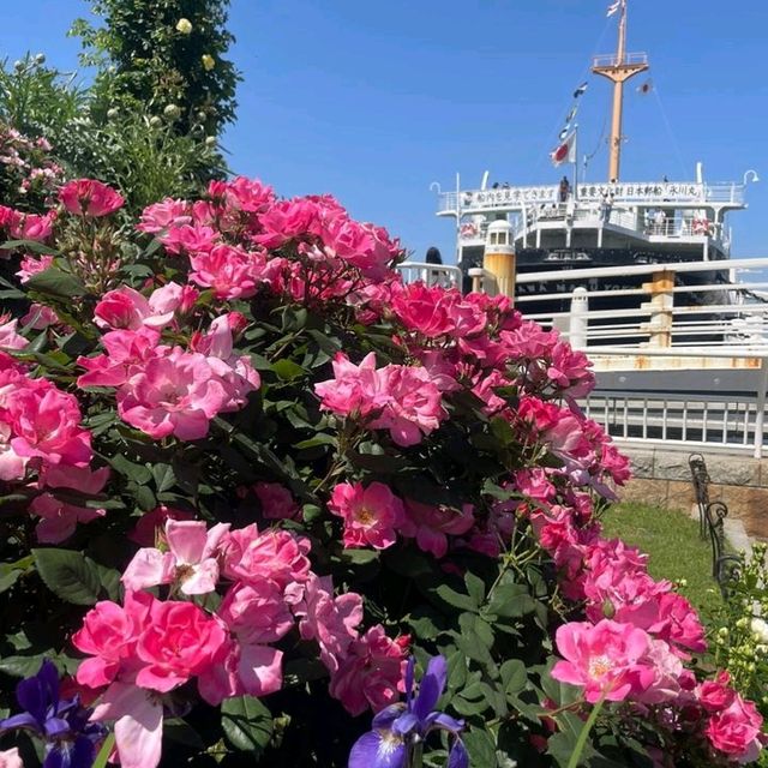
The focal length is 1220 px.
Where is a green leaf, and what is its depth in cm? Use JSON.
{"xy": [69, 575], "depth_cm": 81.5}
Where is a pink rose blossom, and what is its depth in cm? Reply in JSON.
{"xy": [179, 559], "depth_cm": 79.1}
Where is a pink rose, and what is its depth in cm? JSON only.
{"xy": [173, 396], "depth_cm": 84.4}
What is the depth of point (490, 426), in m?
0.971
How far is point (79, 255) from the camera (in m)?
1.010
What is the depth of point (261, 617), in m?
0.787
